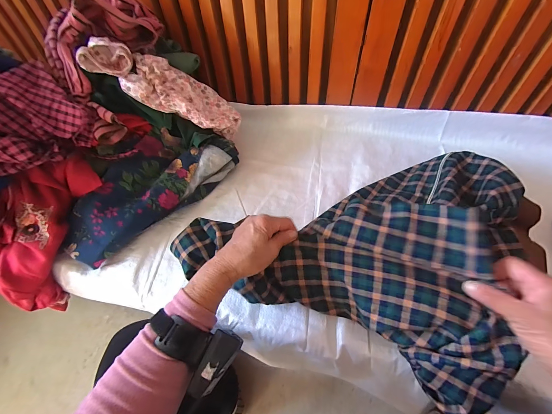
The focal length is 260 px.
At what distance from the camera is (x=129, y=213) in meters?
0.463

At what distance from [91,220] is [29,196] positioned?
118mm

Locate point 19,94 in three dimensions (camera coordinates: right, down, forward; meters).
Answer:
(-0.416, -0.182, 0.415)

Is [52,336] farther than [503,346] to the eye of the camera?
Yes

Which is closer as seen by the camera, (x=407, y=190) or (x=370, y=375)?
(x=370, y=375)

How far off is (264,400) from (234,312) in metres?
0.427

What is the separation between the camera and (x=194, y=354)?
0.285 m

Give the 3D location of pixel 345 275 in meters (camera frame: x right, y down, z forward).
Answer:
(0.093, 0.092, 0.342)

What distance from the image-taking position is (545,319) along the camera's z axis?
25.9 centimetres

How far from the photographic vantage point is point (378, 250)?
35.0cm

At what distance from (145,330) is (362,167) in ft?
1.584

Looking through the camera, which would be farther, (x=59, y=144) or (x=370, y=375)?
(x=59, y=144)

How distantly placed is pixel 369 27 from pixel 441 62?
0.151 metres

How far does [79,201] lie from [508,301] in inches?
25.93

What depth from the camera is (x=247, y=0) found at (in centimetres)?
48.4

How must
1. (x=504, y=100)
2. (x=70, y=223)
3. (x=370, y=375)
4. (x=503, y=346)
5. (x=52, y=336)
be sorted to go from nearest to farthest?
(x=503, y=346) < (x=370, y=375) < (x=70, y=223) < (x=504, y=100) < (x=52, y=336)

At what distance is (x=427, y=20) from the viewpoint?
0.441 m

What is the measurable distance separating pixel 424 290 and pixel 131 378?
0.342 m

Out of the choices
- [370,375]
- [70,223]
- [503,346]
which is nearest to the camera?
[503,346]

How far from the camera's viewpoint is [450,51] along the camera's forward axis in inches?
18.31

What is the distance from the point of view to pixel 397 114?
22.60 inches

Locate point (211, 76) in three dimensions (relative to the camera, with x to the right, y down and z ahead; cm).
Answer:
(-15.7, -31.6, 61.8)

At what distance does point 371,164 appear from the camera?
557 mm
